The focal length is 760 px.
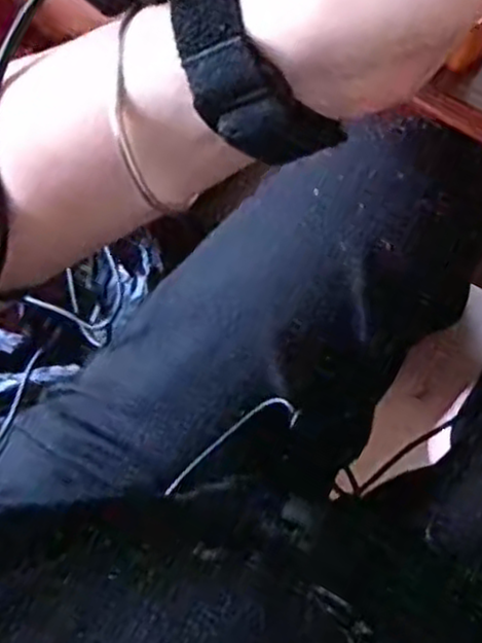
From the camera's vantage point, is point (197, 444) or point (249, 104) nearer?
point (249, 104)

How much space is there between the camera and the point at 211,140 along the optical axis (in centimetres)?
21.9

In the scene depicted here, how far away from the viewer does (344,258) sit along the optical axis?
0.421 metres

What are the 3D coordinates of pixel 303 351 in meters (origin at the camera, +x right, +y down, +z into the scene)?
(0.036, 0.016, 0.429)

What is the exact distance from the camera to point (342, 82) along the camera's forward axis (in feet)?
0.653

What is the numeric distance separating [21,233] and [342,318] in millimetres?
218

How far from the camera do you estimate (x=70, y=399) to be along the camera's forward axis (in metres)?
0.490

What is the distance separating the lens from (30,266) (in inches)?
10.59

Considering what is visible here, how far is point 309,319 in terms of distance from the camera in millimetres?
429

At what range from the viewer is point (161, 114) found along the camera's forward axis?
0.210 m

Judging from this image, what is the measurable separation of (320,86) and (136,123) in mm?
53

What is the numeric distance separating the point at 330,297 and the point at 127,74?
0.238 meters

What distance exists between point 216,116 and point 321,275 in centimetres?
23.3

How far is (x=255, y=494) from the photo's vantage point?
43.5cm

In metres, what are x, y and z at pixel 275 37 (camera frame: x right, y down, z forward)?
(0.009, -0.072, 0.187)

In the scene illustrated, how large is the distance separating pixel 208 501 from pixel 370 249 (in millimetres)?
163

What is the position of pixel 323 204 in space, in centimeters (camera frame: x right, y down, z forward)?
(4.7, -6.7, 42.4)

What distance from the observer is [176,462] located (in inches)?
17.37
